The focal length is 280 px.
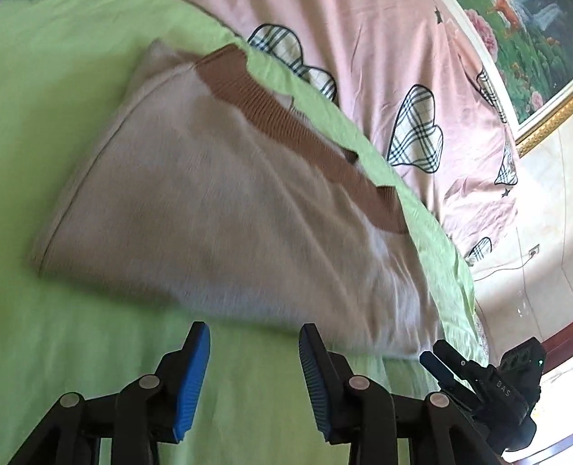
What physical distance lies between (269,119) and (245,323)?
0.22m

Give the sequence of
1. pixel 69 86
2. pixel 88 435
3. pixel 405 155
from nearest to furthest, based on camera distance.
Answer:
pixel 88 435 < pixel 69 86 < pixel 405 155

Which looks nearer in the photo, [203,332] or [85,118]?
[203,332]

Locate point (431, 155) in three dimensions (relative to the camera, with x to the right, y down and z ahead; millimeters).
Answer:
(330, -178, 556)

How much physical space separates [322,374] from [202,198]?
0.12m

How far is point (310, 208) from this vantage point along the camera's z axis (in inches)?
9.26

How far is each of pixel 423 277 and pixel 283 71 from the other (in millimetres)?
411

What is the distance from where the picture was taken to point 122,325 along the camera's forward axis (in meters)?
0.10

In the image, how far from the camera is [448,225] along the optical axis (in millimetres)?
731

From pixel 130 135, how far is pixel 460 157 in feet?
2.39

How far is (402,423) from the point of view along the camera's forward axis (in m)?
0.06

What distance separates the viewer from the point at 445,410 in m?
0.06

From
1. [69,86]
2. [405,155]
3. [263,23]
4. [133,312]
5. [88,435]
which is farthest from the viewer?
[405,155]

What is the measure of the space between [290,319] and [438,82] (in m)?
0.57

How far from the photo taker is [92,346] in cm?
8.0

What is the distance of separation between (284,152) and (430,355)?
0.28 metres

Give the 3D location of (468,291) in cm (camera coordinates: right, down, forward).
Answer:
(61.4, 17.5, 77.6)

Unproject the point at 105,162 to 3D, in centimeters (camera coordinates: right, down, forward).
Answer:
(-9.4, -4.0, 12.3)

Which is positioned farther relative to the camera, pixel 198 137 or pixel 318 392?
pixel 198 137

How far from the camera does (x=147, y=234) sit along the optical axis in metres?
0.13

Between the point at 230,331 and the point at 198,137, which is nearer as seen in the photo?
the point at 230,331

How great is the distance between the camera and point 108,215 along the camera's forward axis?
114mm

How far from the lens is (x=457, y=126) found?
539mm
